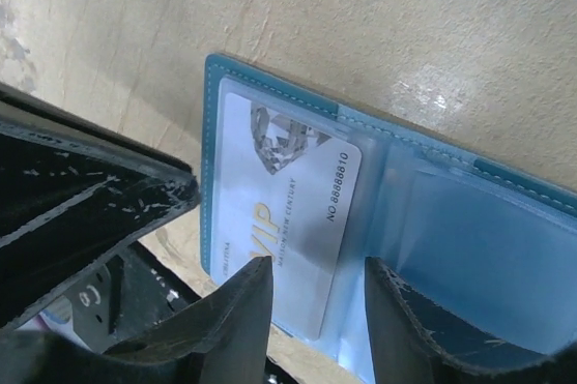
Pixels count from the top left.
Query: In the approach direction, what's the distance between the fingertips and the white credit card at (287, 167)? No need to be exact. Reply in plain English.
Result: 3 centimeters from the fingertips.
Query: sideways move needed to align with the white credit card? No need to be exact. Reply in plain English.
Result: 1 centimeter to the left, more or less.
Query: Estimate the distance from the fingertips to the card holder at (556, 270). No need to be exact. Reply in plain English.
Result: It measures 7 centimeters.
